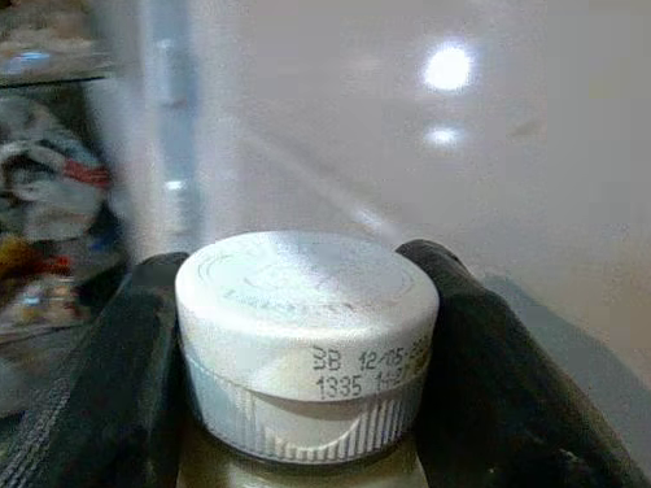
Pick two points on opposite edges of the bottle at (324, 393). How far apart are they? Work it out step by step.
True span ≈ 3.0 cm
Edges: (191, 393), (420, 393)
Span in pixels = 420 − 191 = 229 px
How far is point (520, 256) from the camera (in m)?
0.105
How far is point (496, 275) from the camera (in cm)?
11.2
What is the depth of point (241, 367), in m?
0.061
